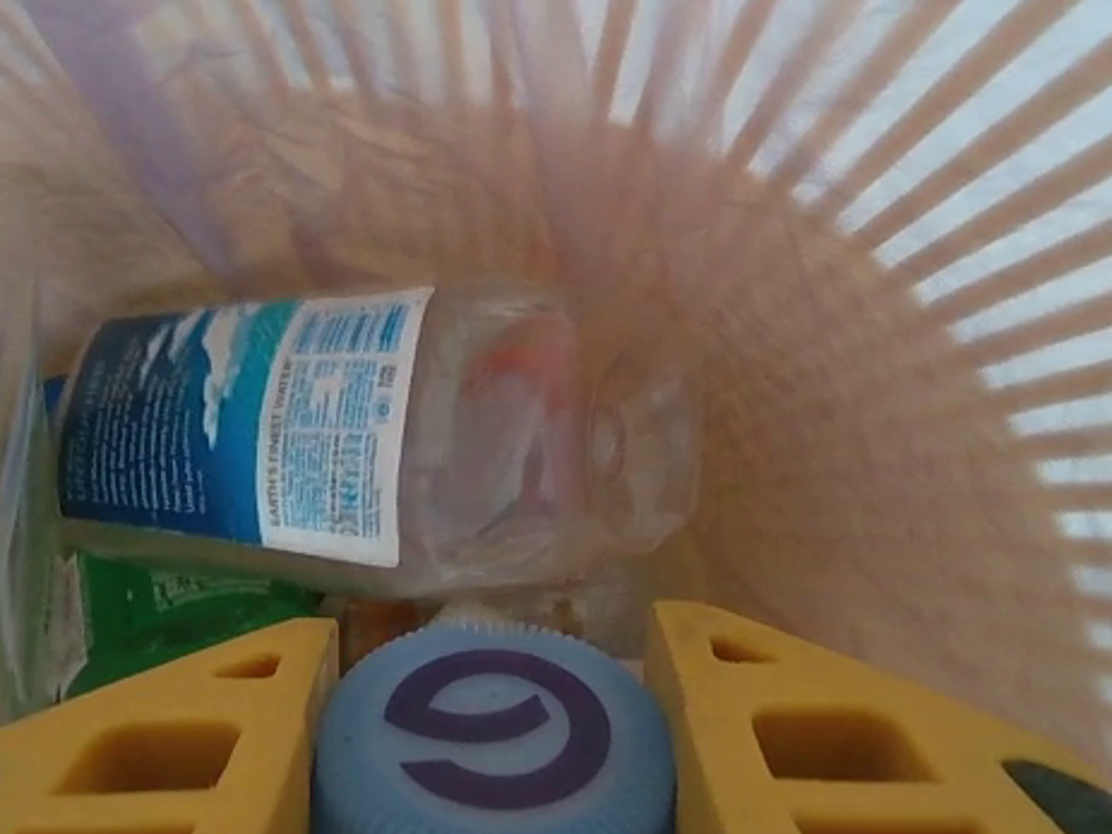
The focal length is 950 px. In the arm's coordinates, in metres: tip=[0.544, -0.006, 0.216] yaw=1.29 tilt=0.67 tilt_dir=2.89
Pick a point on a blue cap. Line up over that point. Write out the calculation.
Blue cap: pixel (491, 755)
Going straight down, the gripper lands at: (491, 660)
Offset right in the image ≈ 0.000 m
Offset up in the image ≈ -0.004 m
Image right, in the arm's axes = (cos(yaw), sin(yaw)) = (cos(1.29), sin(1.29)) = (0.277, 0.961)
Image up, in the arm's axes = (-sin(yaw), cos(yaw)) = (-0.961, 0.277)
Move = offset right × image right + offset up × image up = 0.000 × (0.277, 0.961) + (-0.004) × (-0.961, 0.277) = (0.004, -0.001) m
Target = tip + move = (0.544, -0.006) + (0.004, -0.001) = (0.548, -0.007) m
Distance to move = √(0.004² + (-0.001)²) = 0.004 m
Already lined up (within 0.02 m)? 0.004 < 0.02, so yes
